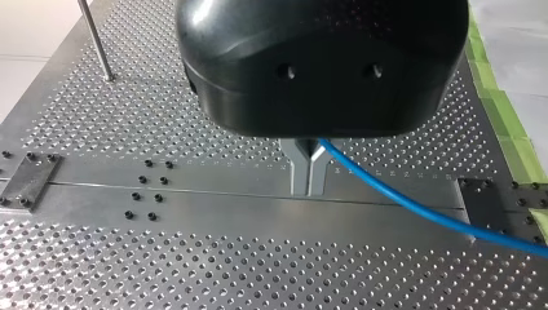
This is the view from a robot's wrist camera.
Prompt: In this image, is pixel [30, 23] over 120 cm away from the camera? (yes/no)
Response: Yes.

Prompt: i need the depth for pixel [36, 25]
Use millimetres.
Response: 1679 mm.

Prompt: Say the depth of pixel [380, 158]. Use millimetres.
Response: 593 mm.

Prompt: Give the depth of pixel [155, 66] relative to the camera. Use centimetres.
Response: 73.1 cm.

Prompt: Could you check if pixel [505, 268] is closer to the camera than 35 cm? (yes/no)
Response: No.

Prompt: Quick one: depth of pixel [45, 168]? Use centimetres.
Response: 56.2 cm.

